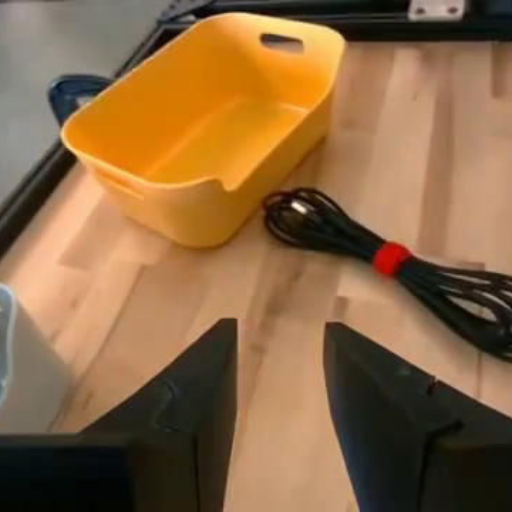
What's the image-vertical offset of the yellow bin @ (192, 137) from the gripper's line in the wrist camera?
1.8cm up
Left or right: which way must the jaws travel to line up with the yellow bin?
Left
How far must the end effector move forward until its tips are level with the yellow bin?
34.4cm
